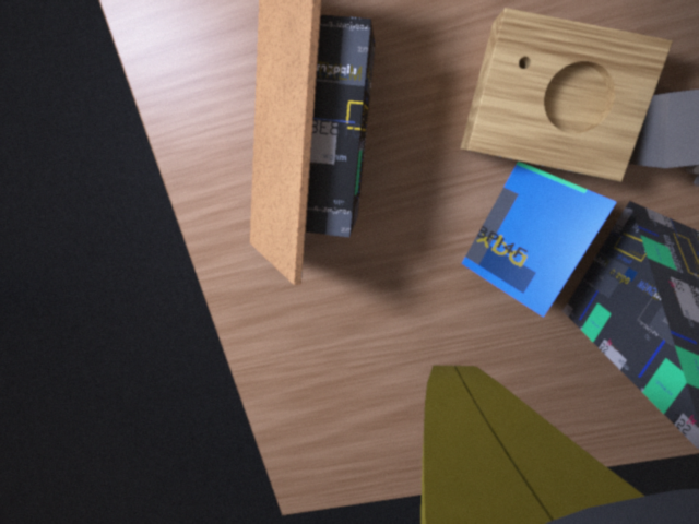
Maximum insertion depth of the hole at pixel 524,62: 1.1 centimetres
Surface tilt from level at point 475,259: 44 deg
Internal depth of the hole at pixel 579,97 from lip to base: 1.0 centimetres
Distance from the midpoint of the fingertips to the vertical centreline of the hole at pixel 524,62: 13.3 centimetres
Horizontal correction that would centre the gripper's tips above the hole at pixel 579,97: 13.4 centimetres
